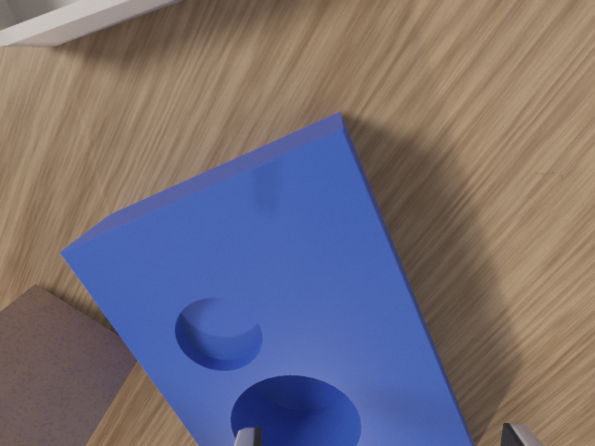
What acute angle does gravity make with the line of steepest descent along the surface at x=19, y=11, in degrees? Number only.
90
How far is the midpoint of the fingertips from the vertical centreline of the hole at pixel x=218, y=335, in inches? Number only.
2.2
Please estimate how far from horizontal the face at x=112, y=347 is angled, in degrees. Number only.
90
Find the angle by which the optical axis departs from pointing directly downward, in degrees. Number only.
23
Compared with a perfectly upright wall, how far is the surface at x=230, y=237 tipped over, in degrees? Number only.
90
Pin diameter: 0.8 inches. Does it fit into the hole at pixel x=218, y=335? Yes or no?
Yes.
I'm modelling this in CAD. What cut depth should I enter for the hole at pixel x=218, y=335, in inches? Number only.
0.2
